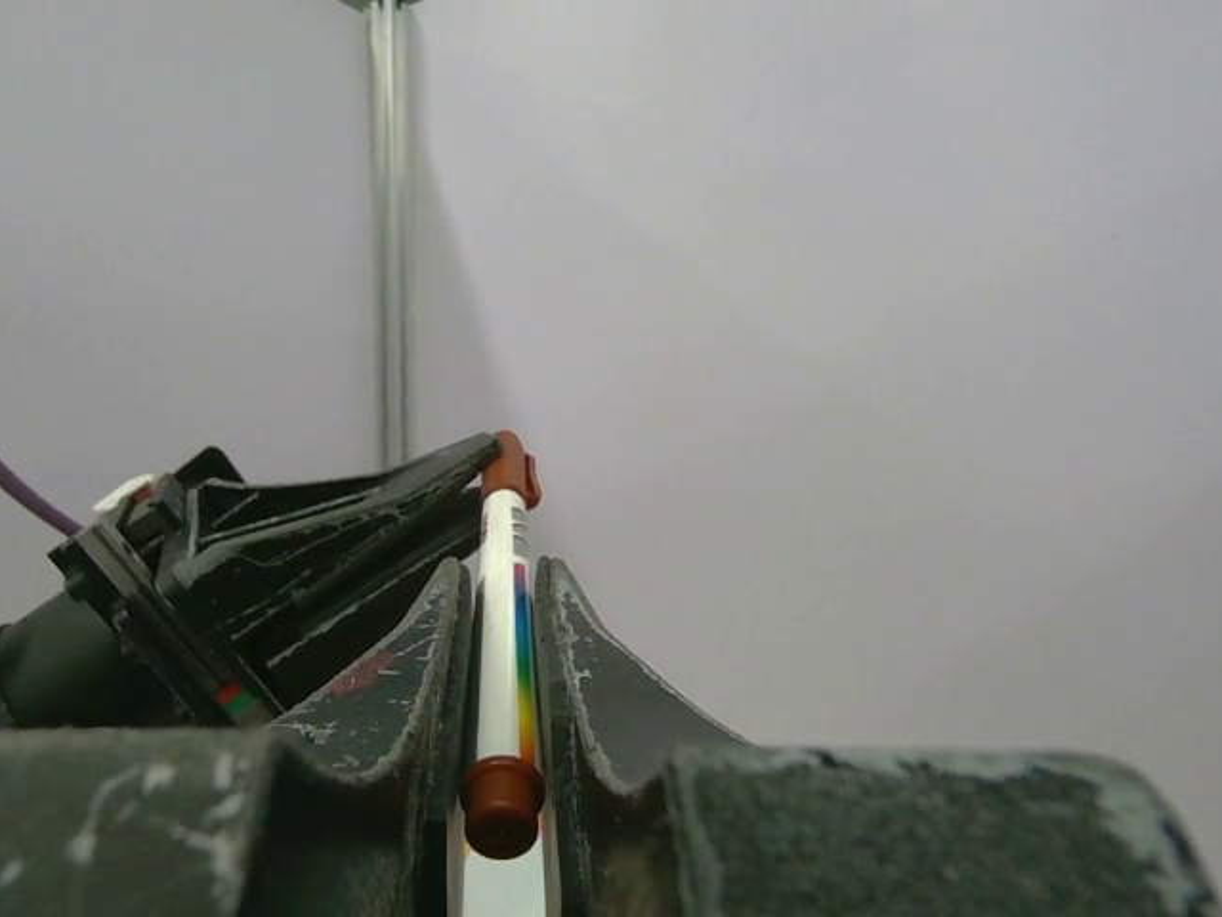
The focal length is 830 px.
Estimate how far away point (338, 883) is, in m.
0.042
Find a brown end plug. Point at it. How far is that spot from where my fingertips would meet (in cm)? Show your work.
Where the fingertips would meet: pixel (509, 578), depth ≈ 14.9 cm
Brown end plug: pixel (505, 788), depth ≈ 9.1 cm
Forward = object depth - fingertip depth = 9.1 - 14.9 = -5.8 cm
Right of the fingertips ≈ 0.1 cm
Down from the fingertips ≈ 1.5 cm
Straight-line distance = √(forward² + right² + down²) = √((-5.8)² + 0.1² + 1.5²) = 6.0 cm
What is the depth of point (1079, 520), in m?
0.578
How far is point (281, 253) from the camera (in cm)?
85.9
